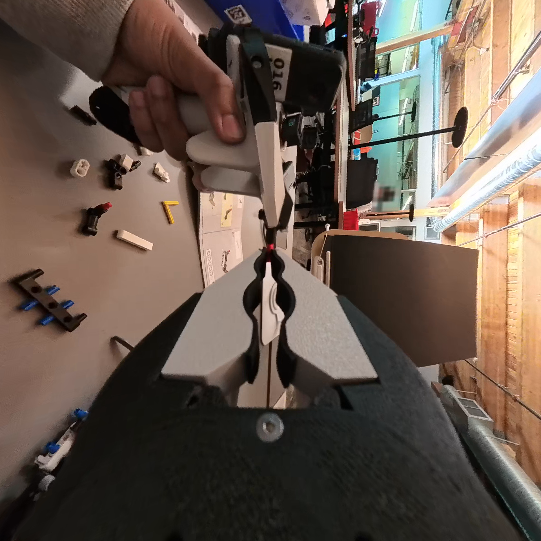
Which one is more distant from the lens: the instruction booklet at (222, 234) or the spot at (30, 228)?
the instruction booklet at (222, 234)
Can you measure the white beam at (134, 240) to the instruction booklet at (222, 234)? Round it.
approx. 0.17 meters
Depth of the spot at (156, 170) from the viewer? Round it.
approx. 0.26 meters
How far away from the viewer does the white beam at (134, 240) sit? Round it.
approx. 0.23 meters
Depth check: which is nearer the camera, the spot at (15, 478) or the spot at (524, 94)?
the spot at (15, 478)
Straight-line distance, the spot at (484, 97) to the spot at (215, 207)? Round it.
approx. 6.94 meters
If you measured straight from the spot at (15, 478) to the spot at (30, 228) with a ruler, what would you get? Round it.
approx. 0.18 meters
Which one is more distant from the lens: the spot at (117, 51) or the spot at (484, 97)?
the spot at (484, 97)
